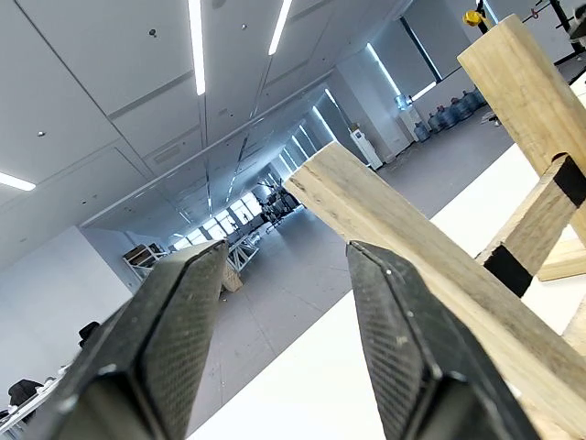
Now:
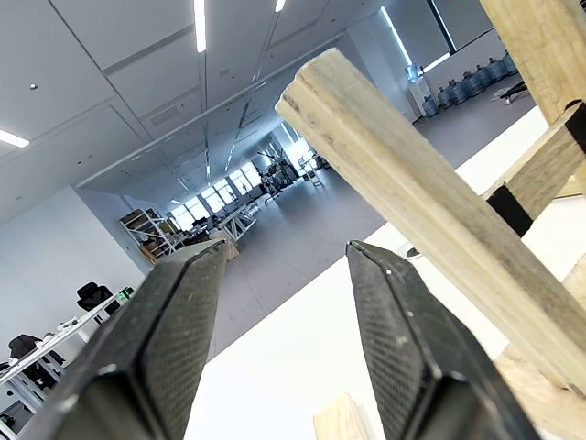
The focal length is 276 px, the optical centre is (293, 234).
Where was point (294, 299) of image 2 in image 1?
[302, 338]
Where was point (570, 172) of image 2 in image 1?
[563, 224]
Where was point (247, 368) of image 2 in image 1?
[259, 417]
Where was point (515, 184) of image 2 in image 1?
[512, 242]
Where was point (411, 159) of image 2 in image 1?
[412, 234]
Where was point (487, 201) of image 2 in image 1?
[487, 264]
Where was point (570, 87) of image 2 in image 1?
[555, 141]
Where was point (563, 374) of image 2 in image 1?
[578, 428]
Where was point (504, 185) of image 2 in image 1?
[502, 244]
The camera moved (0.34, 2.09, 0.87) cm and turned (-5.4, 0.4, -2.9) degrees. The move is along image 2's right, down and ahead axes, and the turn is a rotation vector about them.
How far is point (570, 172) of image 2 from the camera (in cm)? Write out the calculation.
Match in image 1: (563, 224)
Lens distortion: small
With the camera's turn undone = (563, 224) rotated by (5.4, -0.4, 2.9) degrees = (562, 212)
Shift in y = 212 - 172 = 40 px
Pixels from centre = 212 - 234 = -22 px
Depth = (focal length · move down - pixels from centre · move ahead) / shift = (276 · 2.09 - (-22) · 0.87) / 40 = (576.84 - (-19.14)) / 40 = 595.98 / 40 = 14.9 cm
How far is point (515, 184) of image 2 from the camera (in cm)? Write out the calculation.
Match in image 1: (512, 242)
Lens distortion: small
With the camera's turn undone = (512, 242) rotated by (5.4, -0.4, 2.9) degrees = (509, 227)
Shift in y = 227 - 184 = 43 px
Pixels from centre = 227 - 234 = -7 px
Depth = (focal length · move down - pixels from centre · move ahead) / shift = (276 · 2.09 - (-7) · 0.87) / 43 = (576.84 - (-6.09)) / 43 = 582.93 / 43 = 13.6 cm
